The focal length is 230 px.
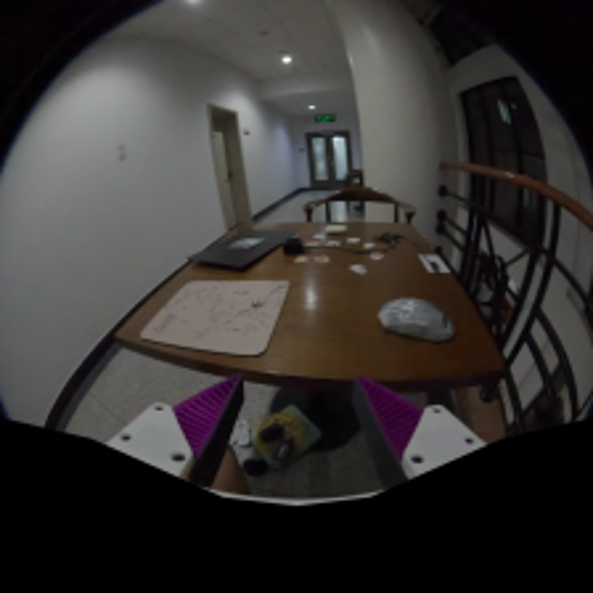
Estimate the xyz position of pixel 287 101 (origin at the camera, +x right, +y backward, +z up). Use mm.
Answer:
(-222, -3872, 4430)

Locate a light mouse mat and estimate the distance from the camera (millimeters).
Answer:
(218, 316), 404 millimeters

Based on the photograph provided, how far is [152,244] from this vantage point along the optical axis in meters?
1.915

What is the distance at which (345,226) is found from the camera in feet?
2.555

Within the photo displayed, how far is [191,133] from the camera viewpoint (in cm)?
203.5

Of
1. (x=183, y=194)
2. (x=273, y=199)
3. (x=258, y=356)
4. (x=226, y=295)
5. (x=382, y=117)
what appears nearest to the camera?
(x=258, y=356)

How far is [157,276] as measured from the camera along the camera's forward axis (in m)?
2.048

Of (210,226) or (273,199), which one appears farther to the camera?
(273,199)

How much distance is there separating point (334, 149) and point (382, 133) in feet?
17.973

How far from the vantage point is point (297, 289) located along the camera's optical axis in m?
0.459

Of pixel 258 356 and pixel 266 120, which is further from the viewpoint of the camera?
pixel 266 120

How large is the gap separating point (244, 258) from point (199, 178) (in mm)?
2530

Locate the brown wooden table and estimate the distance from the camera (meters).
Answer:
[332, 324], 0.359 meters

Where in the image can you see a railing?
[499, 226]

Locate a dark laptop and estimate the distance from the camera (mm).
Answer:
(239, 252), 637 mm

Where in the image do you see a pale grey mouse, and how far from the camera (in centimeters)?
[414, 319], 30.7 centimeters

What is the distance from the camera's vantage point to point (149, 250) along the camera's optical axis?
189.6 cm

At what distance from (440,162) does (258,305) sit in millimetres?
1622

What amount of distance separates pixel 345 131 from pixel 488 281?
660.5cm

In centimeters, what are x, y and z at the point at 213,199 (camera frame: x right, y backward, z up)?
(-114.3, -282.7, 130.6)

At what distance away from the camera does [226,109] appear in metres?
2.442

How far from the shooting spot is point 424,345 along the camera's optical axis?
29.3 cm
